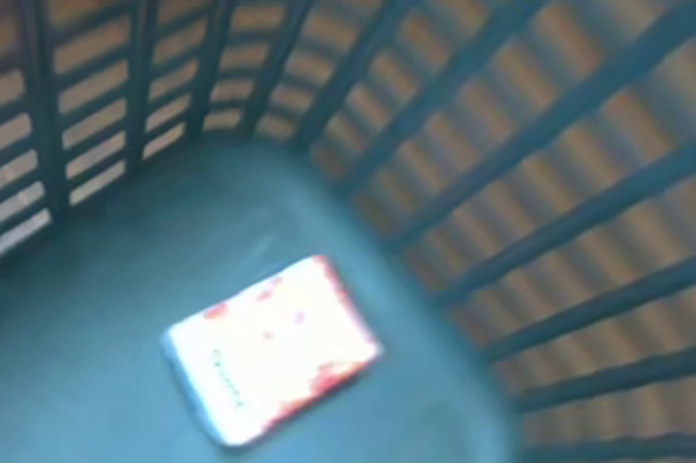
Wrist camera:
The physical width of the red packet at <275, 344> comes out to 5.3 cm.
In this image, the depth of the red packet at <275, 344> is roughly 29.6 cm.
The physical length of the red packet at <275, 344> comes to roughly 7.7 cm.
